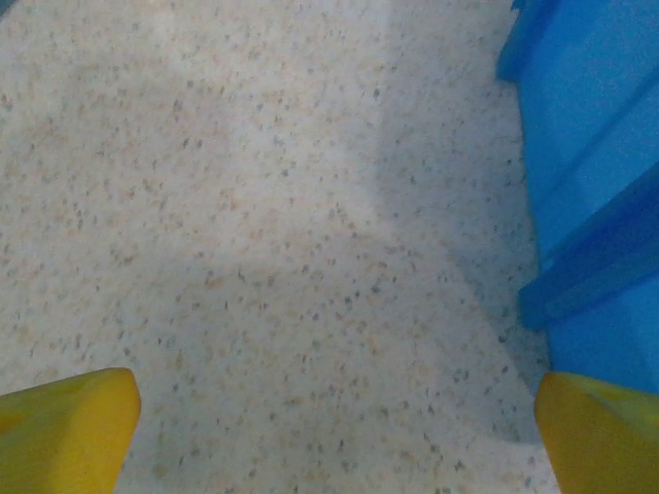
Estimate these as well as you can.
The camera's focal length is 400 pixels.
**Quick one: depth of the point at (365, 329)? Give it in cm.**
Approximately 15.7 centimetres

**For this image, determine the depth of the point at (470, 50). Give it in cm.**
Approximately 22.8 centimetres

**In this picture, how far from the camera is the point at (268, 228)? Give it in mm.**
Approximately 175 millimetres

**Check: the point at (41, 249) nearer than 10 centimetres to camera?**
No

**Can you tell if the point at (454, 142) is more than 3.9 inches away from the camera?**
Yes

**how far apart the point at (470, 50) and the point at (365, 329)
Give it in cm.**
Approximately 17.4 centimetres

